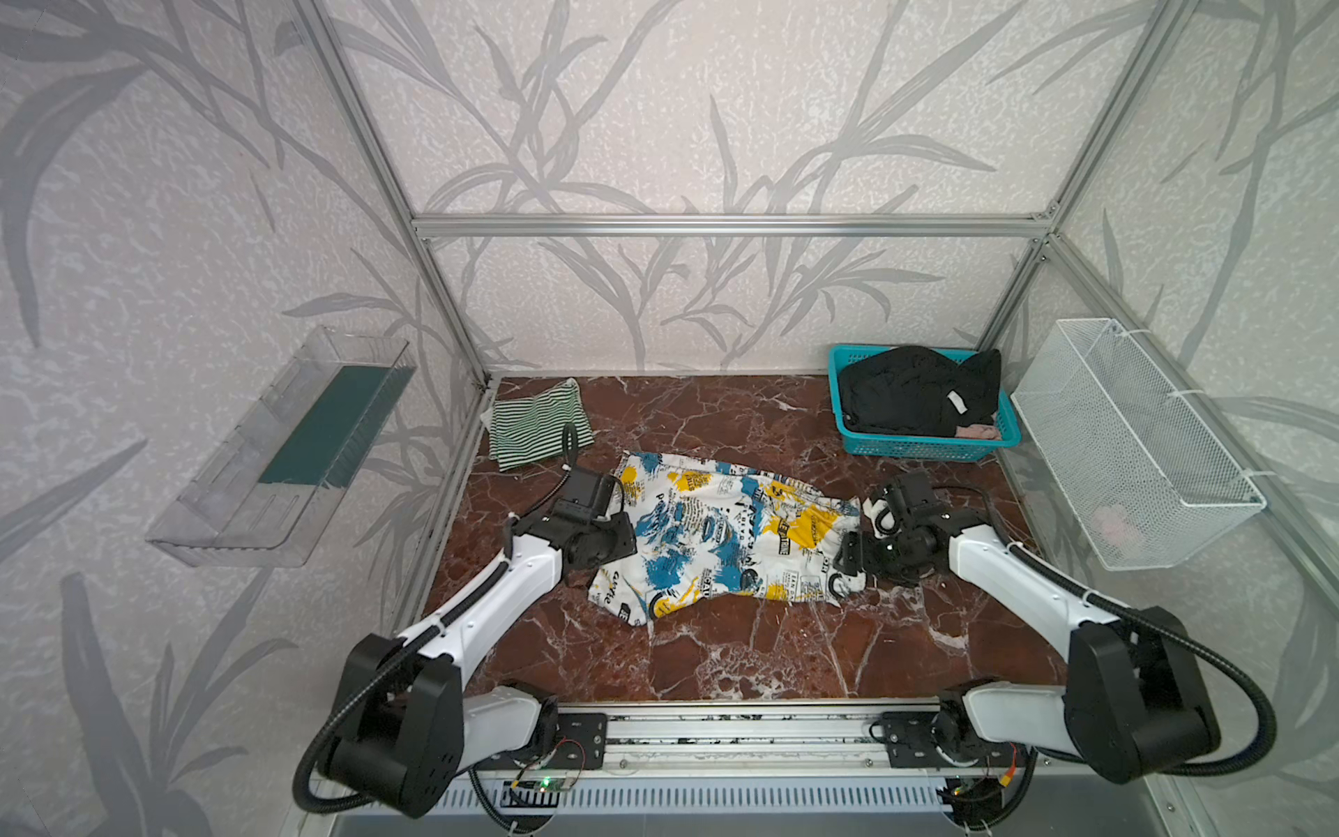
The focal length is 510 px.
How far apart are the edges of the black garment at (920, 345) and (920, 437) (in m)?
0.237
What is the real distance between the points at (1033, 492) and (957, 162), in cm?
67.1
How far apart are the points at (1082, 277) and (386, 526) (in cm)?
130.0
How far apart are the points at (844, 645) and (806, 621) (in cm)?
7.0
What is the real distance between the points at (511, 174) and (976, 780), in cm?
122.2
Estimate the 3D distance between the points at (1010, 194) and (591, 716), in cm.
114.6
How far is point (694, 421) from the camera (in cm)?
115.8
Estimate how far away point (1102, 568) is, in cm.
72.8
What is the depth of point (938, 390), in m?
1.073
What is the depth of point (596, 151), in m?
0.885
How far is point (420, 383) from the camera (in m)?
1.040
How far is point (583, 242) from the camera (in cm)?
101.8
